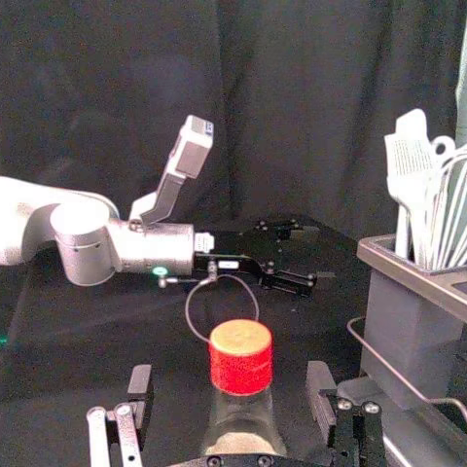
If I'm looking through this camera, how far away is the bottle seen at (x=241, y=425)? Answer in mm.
177 mm
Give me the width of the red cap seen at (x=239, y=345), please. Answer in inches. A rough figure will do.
1 in
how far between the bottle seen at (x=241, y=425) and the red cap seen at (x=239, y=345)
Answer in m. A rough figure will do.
0.04 m
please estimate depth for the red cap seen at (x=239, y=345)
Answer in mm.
172 mm
